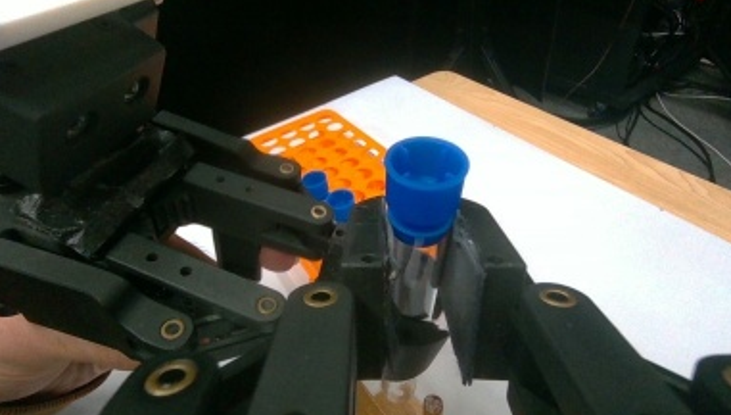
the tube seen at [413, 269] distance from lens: 3 inches
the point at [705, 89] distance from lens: 65 inches
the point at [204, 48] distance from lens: 37 inches
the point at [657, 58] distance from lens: 61 inches
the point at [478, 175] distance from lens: 17 inches
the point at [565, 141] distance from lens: 19 inches
